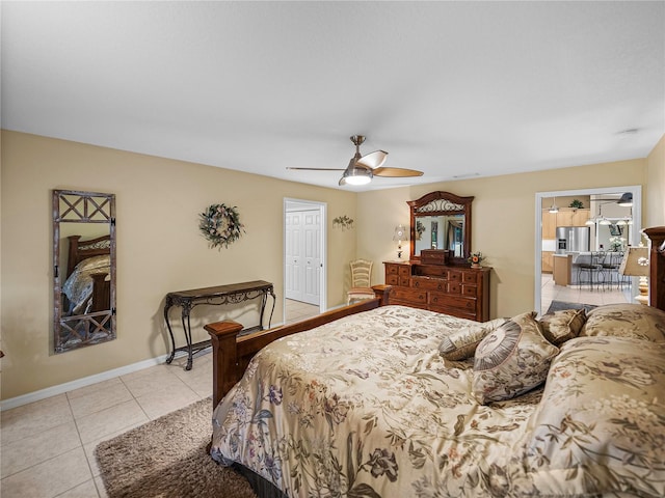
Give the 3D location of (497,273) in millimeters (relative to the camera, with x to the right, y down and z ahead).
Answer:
(2546, 377, 4566)

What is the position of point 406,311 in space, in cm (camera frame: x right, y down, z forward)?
(66, 56, 262)

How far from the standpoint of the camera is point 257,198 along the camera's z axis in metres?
4.42

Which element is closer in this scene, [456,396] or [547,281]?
[456,396]

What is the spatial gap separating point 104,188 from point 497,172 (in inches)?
195

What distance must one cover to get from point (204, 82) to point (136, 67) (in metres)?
0.35

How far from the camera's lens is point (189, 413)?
2.49 metres

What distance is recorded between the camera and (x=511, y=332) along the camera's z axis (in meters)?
1.46

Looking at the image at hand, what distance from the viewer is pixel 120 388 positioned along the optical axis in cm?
293

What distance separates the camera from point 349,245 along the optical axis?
612 centimetres

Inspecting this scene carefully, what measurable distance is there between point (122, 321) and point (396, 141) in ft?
11.3

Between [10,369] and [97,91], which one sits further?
[10,369]

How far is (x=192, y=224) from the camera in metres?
3.73

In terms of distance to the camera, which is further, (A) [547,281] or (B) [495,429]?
(A) [547,281]

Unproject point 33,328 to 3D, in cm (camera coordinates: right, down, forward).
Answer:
(-273, 73, 270)

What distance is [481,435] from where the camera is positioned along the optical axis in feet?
3.59

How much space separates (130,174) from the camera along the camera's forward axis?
322 centimetres

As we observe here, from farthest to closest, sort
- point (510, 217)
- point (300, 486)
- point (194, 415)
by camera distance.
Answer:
1. point (510, 217)
2. point (194, 415)
3. point (300, 486)

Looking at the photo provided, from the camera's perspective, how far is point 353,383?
1.46 meters

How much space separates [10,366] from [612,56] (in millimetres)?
4894

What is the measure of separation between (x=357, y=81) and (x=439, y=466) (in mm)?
1948

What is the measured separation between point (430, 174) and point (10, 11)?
425cm

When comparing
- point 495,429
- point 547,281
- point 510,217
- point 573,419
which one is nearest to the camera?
point 573,419
